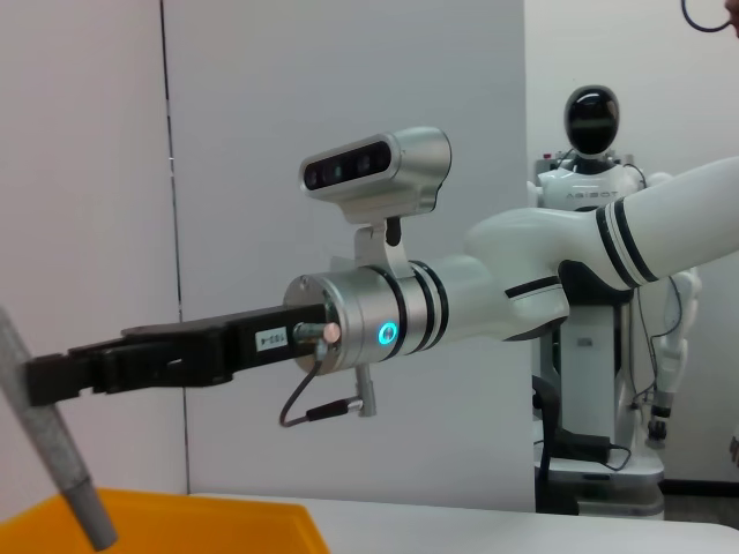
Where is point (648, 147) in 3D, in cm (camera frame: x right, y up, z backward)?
(97.9, 45.4, -242.2)

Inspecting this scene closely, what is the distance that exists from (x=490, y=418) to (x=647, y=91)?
1992 mm

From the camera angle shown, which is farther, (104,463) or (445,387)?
(445,387)

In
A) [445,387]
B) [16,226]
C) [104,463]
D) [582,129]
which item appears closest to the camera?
[16,226]

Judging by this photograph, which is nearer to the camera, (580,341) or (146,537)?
(146,537)

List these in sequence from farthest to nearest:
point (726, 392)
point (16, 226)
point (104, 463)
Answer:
point (726, 392)
point (104, 463)
point (16, 226)

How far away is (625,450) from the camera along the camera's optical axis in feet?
7.616

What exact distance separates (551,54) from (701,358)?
1.239m

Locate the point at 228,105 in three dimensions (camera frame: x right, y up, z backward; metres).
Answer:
(-0.149, 0.195, -0.787)

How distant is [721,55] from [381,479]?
2.167 metres

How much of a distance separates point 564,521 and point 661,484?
7.463 feet

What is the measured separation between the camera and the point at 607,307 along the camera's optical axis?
2346 mm

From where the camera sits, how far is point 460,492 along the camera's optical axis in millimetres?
775

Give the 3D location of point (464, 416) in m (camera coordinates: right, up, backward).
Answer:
(0.113, -0.149, -0.769)

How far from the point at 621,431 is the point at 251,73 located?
200.1 cm

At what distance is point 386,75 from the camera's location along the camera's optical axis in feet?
2.464

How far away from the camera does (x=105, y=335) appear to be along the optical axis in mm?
687

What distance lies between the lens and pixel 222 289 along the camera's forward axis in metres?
0.810

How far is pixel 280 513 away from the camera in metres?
0.464

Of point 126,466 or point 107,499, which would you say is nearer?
point 107,499

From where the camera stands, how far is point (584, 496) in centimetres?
226.1

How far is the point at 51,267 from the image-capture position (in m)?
0.615

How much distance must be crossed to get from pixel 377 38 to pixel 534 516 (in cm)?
52.5
